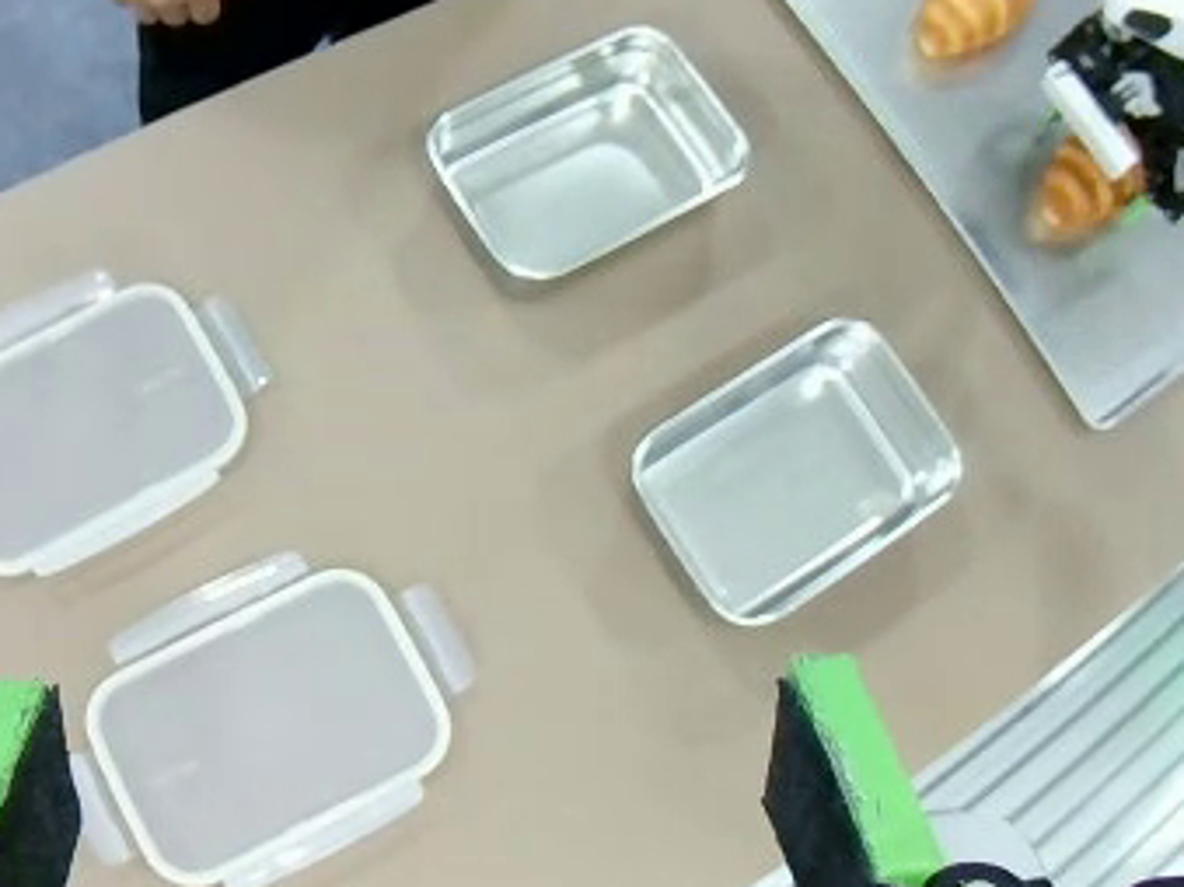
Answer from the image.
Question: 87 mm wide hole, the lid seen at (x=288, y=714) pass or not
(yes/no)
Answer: No

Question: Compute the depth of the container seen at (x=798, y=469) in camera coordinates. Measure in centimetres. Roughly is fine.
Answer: The container seen at (x=798, y=469) sits about 76 cm away.

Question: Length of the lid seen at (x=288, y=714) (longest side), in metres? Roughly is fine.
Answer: 0.19 m end to end.

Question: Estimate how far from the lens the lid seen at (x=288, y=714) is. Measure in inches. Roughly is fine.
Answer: Roughly 27 in.

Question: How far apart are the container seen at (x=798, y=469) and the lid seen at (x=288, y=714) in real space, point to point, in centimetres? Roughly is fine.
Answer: About 34 cm, straight-line.

